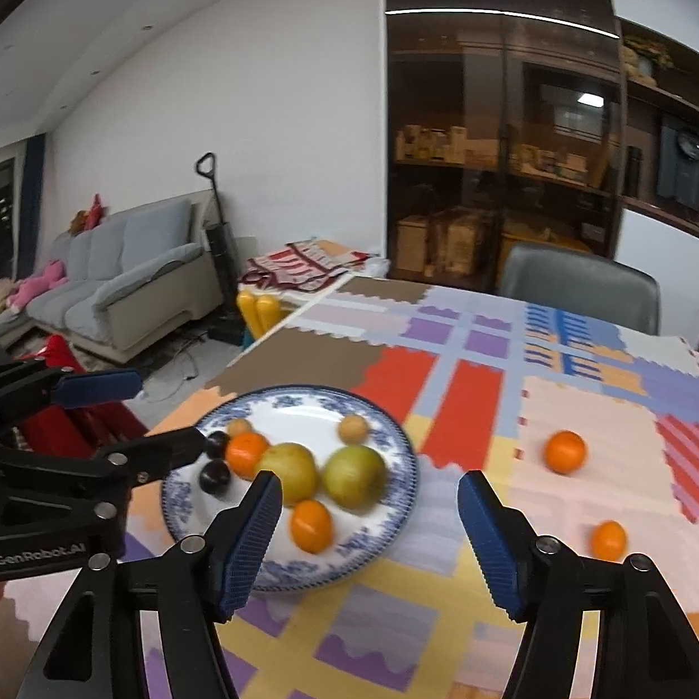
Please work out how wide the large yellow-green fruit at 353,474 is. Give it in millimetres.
~46mm
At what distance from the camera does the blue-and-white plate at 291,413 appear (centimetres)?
~33.6cm
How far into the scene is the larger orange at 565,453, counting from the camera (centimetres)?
~25.8cm
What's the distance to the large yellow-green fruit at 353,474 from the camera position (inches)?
~9.0in
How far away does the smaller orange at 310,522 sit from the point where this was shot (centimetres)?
~21.3cm
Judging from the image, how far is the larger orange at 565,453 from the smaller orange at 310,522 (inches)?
~8.4in
